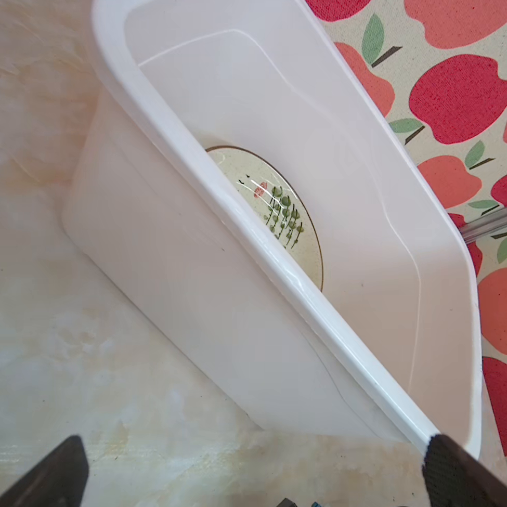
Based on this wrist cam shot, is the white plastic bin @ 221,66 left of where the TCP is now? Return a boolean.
True

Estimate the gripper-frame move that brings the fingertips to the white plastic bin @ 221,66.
Left 0.034m, up 0.085m and forward 0.299m

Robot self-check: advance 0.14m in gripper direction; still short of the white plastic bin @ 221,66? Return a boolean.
True

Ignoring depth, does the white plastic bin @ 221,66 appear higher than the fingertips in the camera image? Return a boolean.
True

